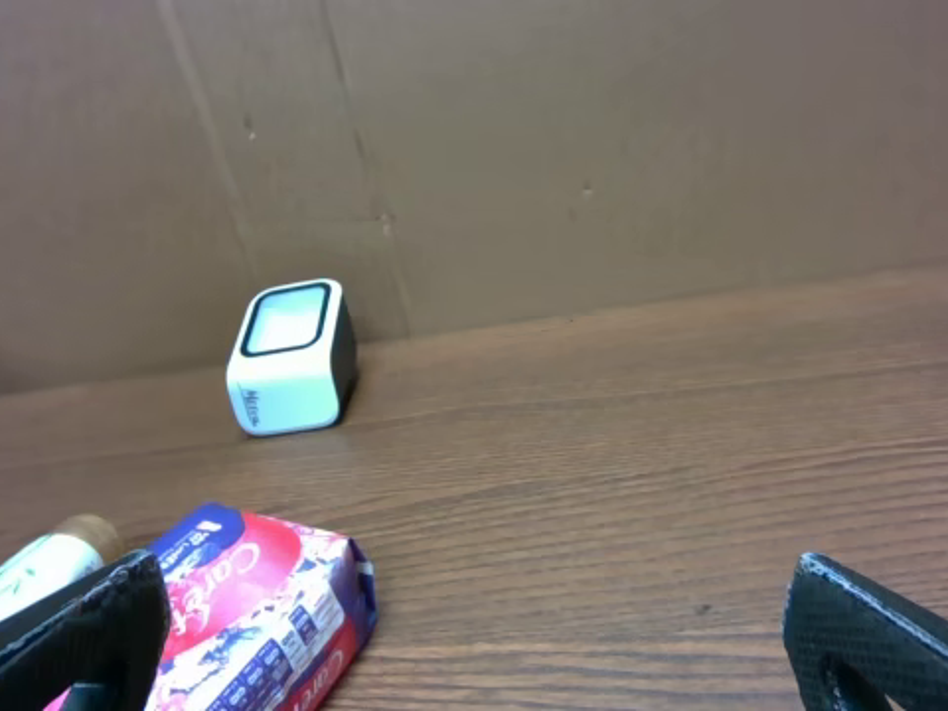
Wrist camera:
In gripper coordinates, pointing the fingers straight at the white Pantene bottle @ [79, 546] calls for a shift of 22.9 centimeters left and 18.4 centimeters down.
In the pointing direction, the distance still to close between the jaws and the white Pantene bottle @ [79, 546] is 21.5 centimeters.
